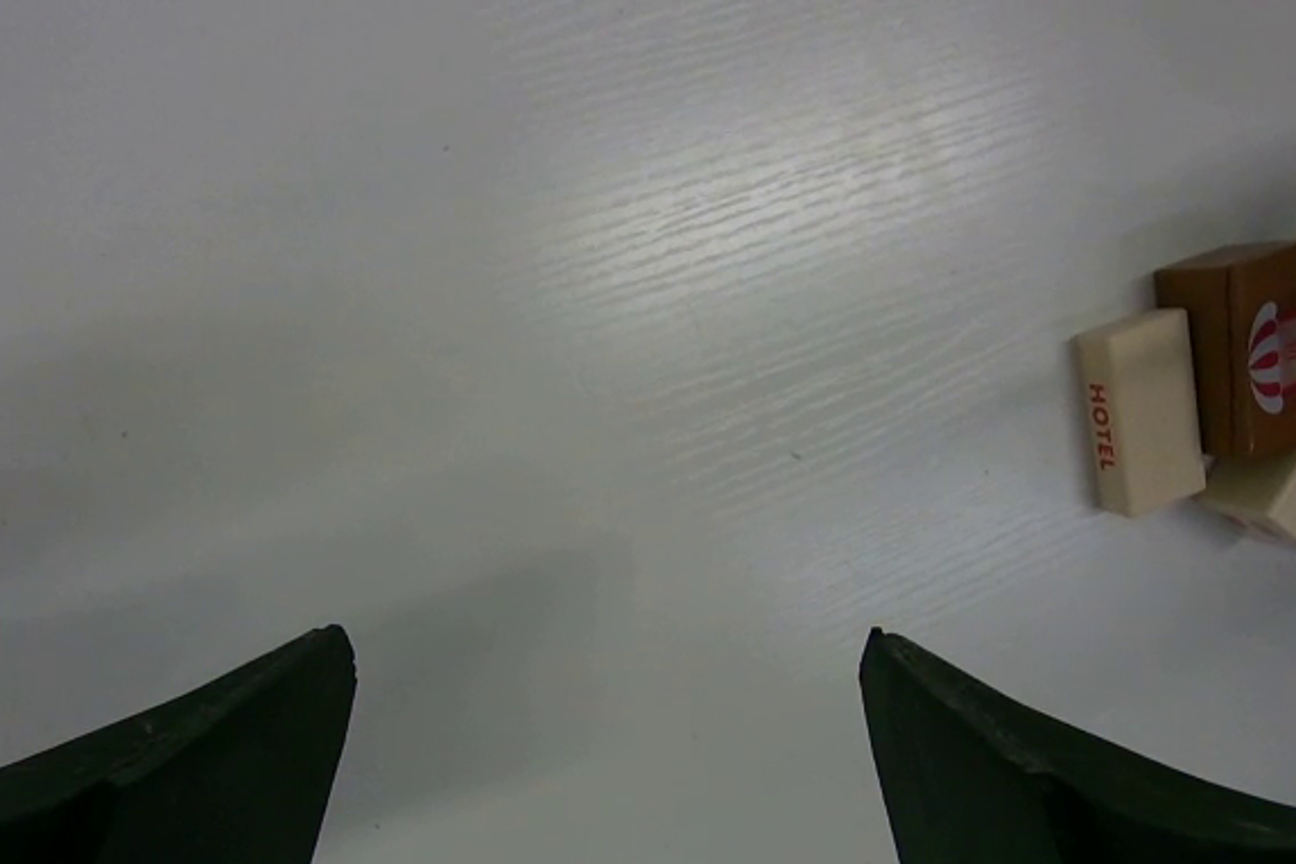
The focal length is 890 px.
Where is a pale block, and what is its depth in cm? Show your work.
Pixel: (1136, 363)
Endpoints: (1130, 320), (1153, 507)
Size in the image = √((1153 - 1130)² + (507 - 320)²) = 188 px
Actual size ≈ 5.9 cm
Distance from the camera = focal length × actual size / size in the image = 890 × 5.9 / 188 = 27.9 cm
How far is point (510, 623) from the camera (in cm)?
25.6
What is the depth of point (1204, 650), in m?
0.316
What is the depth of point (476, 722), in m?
0.262
